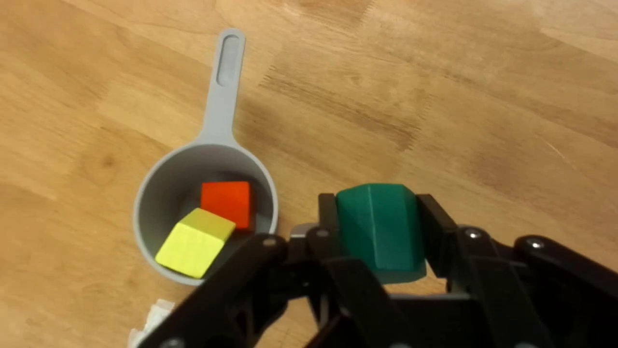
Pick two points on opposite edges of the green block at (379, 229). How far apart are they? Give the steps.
True size: about 4.1 cm
Opposite edges: (374, 183), (386, 283)
Apparent size = sqrt((386 - 374)^2 + (283 - 183)^2) = 101 px
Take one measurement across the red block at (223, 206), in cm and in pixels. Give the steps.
True size: about 3.6 cm
Opposite edges: (200, 206), (253, 206)
Apparent size = 253 - 200 = 53 px
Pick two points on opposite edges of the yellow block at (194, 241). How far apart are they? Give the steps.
True size: about 2.8 cm
Opposite edges: (173, 228), (216, 255)
Apparent size = sqrt((216 - 173)^2 + (255 - 228)^2) = 51 px
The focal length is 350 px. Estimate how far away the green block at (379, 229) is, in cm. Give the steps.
Depth = focal length * true size / apparent size = 350 * 4.1 / 101 = 14.2 cm
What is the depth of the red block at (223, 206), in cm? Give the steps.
Depth = focal length * true size / apparent size = 350 * 3.6 / 53 = 23.8 cm
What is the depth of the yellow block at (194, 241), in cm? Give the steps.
Depth = focal length * true size / apparent size = 350 * 2.8 / 51 = 19.2 cm
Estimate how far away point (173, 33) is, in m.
0.31
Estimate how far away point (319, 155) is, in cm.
27.9
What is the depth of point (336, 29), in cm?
30.8
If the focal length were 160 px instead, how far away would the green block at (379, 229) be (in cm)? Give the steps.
Depth = focal length * true size / apparent size = 160 * 4.1 / 101 = 6.5 cm
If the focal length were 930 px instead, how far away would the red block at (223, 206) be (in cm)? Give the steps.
Depth = focal length * true size / apparent size = 930 * 3.6 / 53 = 63.2 cm
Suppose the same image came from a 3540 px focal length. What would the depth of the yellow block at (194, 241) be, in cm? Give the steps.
Depth = focal length * true size / apparent size = 3540 * 2.8 / 51 = 194.4 cm
